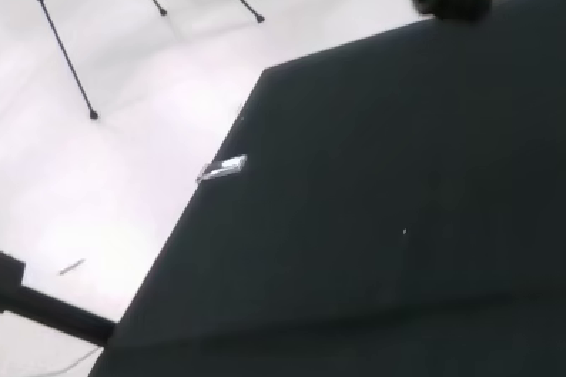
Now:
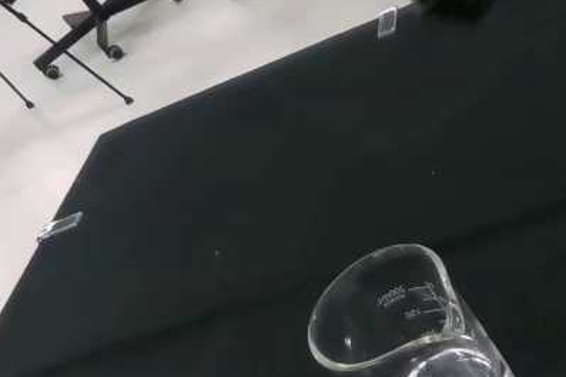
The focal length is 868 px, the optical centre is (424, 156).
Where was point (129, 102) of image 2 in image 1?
[260, 20]
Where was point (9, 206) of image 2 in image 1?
[138, 111]
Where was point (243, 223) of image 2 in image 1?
[434, 199]
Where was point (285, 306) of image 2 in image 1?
[494, 314]
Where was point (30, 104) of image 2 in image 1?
[163, 12]
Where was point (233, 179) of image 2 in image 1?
[420, 143]
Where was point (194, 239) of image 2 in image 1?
[376, 209]
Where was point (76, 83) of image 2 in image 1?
out of view
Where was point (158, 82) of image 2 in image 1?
[291, 2]
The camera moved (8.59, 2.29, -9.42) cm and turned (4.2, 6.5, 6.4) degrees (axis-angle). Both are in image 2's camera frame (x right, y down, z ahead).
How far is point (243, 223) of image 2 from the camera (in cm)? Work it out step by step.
In image 1: (434, 199)
Lens distortion: small
Without the rotation = (434, 199) rotated by (-4.2, -6.5, -6.4) degrees = (344, 268)
Disparity in x = 344 - 243 = 101 px
Pixels from centre = 344 - 424 = -80 px
Depth = (focal length * move right - pixels from centre * move ahead) / disparity = (868 * 8.59 - (-80) * (-9.42)) / 101 = (7456.12 - 753.6) / 101 = 6702.52 / 101 = 66.4 cm
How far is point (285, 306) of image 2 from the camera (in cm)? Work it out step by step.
In image 1: (494, 314)
Lens distortion: small
Without the rotation = (494, 314) rotated by (-4.2, -6.5, -6.4) degrees = (417, 376)
Disparity in x = 417 - 285 = 132 px
Pixels from centre = 417 - 424 = -7 px
Depth = (focal length * move right - pixels from centre * move ahead) / disparity = (868 * 8.59 - (-7) * (-9.42)) / 132 = (7456.12 - 65.94) / 132 = 7390.18 / 132 = 56.0 cm
